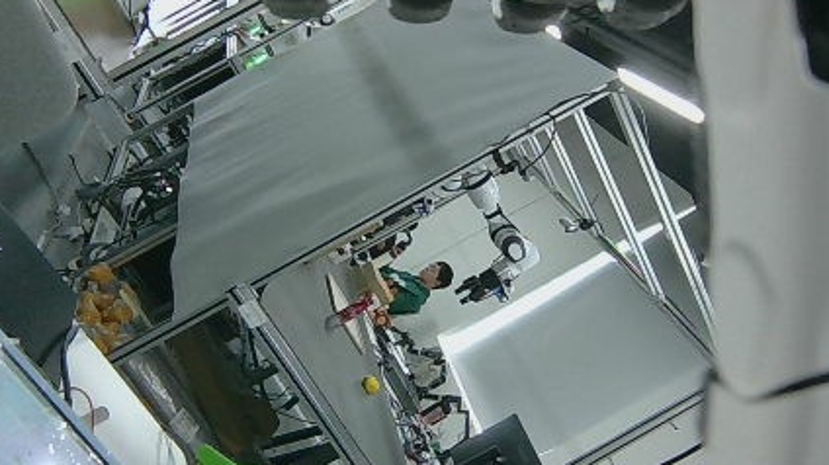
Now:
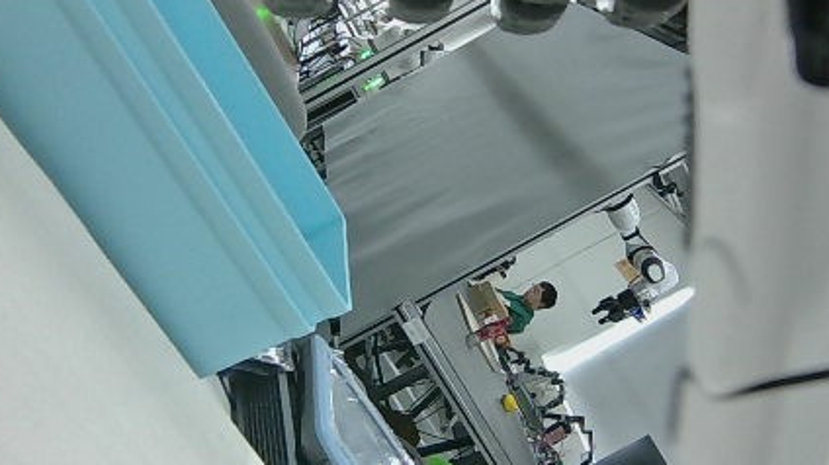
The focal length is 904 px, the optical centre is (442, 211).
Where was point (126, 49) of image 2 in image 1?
out of view
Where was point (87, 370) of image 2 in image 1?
out of view
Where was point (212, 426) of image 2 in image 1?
out of view
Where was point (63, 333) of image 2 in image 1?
out of view
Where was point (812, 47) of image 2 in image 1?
on the gripper
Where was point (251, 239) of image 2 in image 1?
out of view
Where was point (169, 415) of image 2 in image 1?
out of view
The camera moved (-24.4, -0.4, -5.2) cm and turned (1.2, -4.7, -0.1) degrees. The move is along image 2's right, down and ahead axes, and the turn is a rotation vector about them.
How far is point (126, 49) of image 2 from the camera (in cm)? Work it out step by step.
In image 1: out of view, so can't triangulate
Depth: about 58.5 cm
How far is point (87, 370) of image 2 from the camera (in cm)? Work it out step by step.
In image 1: out of view, so can't triangulate
Depth: about 51.5 cm
